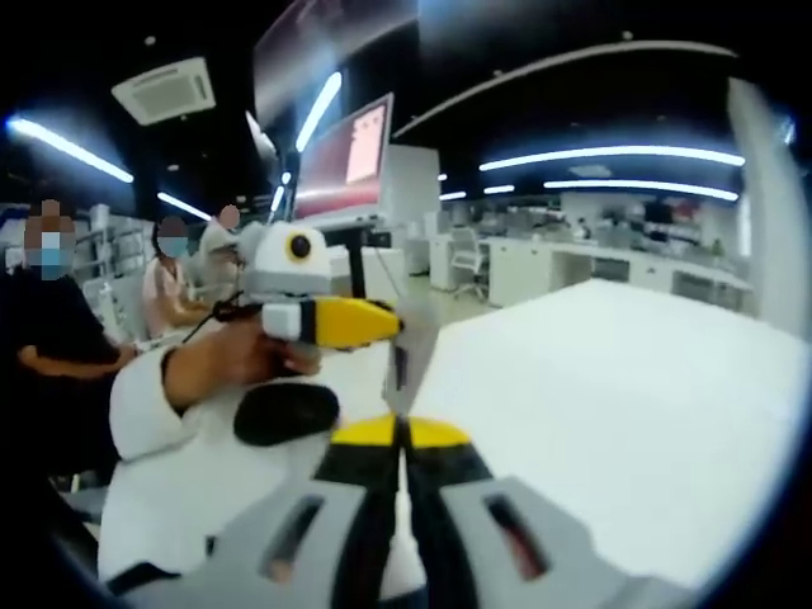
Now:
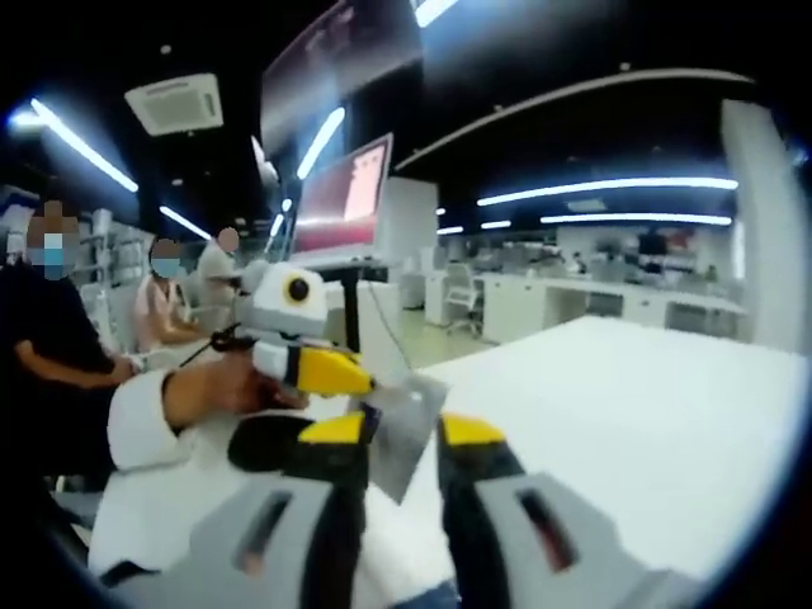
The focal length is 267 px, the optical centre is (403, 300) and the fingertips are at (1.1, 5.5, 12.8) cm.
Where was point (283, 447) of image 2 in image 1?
[295, 414]
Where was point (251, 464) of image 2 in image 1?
[261, 437]
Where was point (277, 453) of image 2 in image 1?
[288, 422]
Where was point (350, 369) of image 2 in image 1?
[375, 313]
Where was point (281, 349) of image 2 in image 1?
[292, 307]
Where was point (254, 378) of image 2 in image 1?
[262, 344]
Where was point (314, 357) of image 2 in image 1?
[331, 307]
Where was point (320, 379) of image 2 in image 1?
[340, 331]
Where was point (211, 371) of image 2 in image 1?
[215, 342]
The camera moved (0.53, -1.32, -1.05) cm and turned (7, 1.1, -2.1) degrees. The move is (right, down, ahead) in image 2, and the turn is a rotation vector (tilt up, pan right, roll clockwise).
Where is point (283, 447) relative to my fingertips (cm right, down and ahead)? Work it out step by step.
In image 1: (295, 414)
Lens distortion: too large to triangulate
Depth by eye ≈ 19.7 cm
Right of the camera ≈ -10.9 cm
Down from the camera ≈ 13.3 cm
From the fingertips = (right, down, depth) − fingertips = (-10.9, 13.3, 19.7) − (1.1, 5.5, 12.8) = (-12.0, 7.8, 6.9) cm
Would closing now pinch that exact spot? no
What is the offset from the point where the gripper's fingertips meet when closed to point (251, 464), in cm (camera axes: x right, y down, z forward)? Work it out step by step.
In image 1: (261, 437)
Lens distortion: too large to triangulate
Depth by eye ≈ 17.6 cm
Right of the camera ≈ -13.6 cm
Down from the camera ≈ 14.7 cm
From the fingertips = (right, down, depth) − fingertips = (-13.6, 14.7, 17.6) − (1.1, 5.5, 12.8) = (-14.7, 9.2, 4.8) cm
Would closing now pinch that exact spot? no
